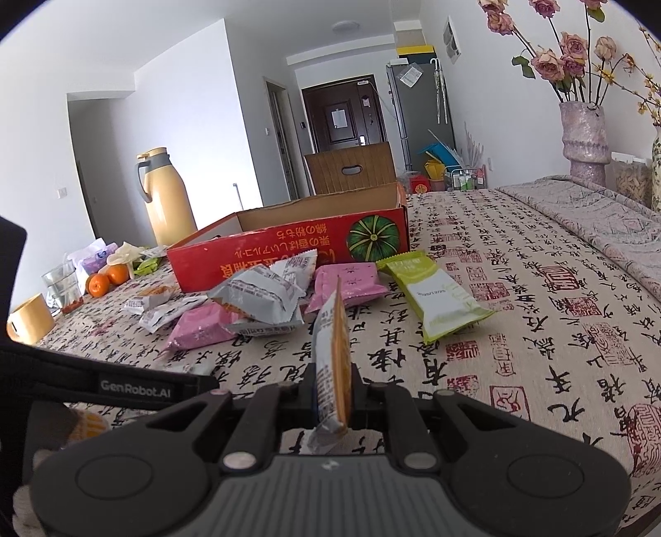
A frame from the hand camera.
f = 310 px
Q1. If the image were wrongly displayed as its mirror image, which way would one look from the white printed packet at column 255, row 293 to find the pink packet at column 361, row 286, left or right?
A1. Left

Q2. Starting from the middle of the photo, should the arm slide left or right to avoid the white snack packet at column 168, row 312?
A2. Right

